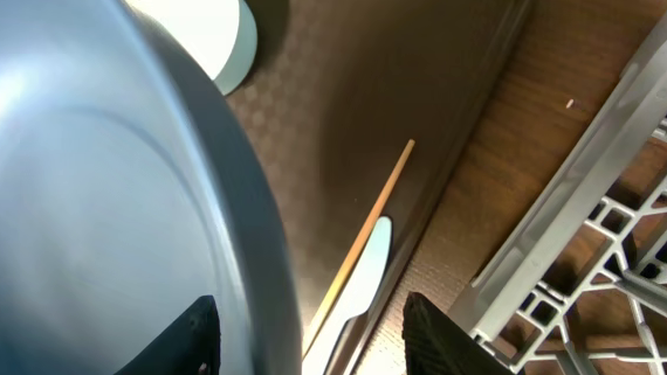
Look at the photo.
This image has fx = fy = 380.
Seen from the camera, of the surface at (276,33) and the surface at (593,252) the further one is the surface at (276,33).
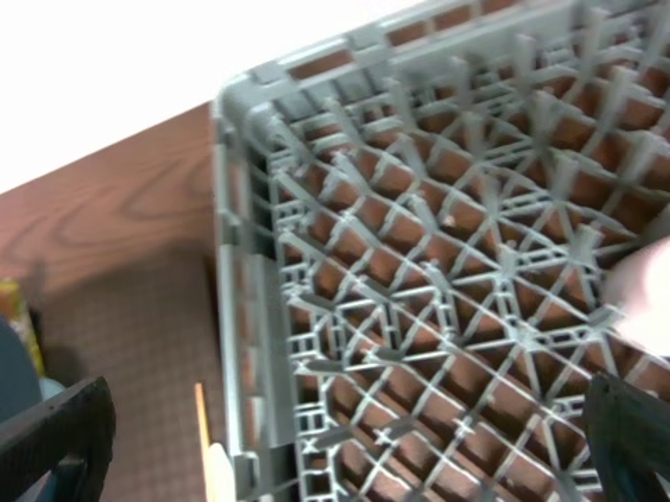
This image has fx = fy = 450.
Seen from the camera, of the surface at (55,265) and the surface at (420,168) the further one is the surface at (55,265).
